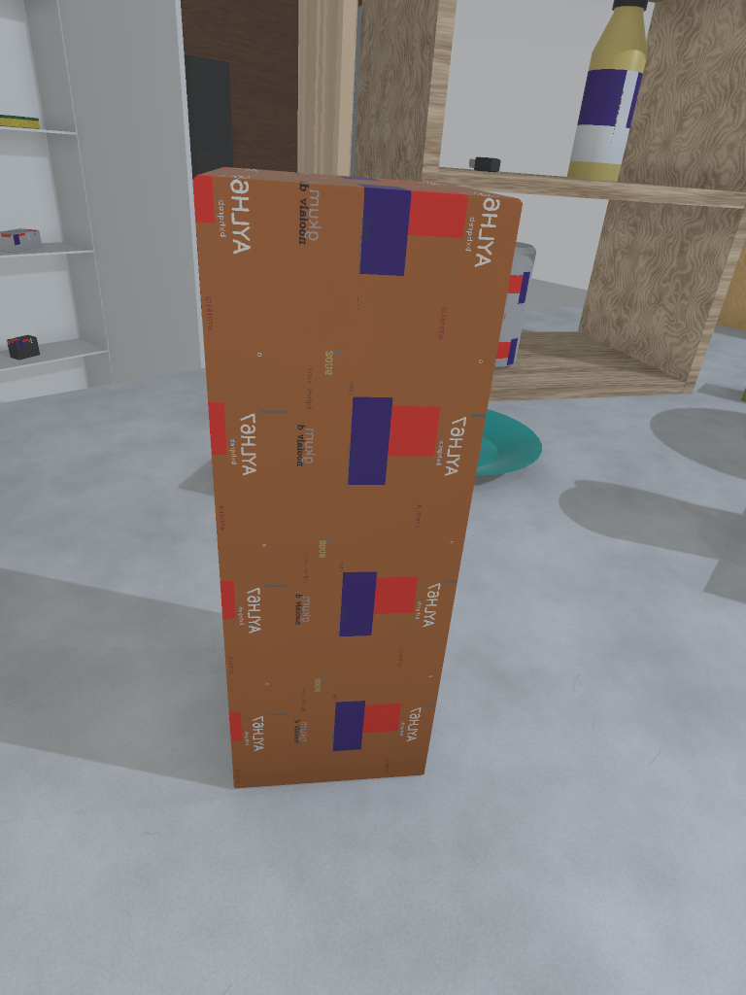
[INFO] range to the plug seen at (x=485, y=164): 557 millimeters
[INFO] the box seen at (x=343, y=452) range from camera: 157 millimeters
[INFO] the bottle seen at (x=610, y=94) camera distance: 565 millimeters
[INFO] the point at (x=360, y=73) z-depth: 604 millimeters
